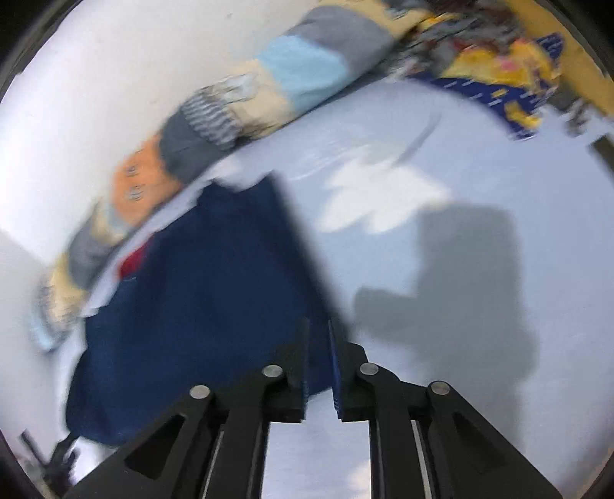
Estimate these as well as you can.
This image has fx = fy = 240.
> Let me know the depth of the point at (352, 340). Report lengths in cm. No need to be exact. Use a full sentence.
Seen from the camera, the point at (352, 340) lies at a depth of 14 centimetres.
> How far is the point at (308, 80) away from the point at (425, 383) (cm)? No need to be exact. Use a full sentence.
The point at (308, 80) and the point at (425, 383) are 44 centimetres apart.
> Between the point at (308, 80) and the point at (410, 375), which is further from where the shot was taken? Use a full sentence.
In terms of distance to the camera, between the point at (410, 375) and the point at (308, 80) the larger belongs to the point at (308, 80).
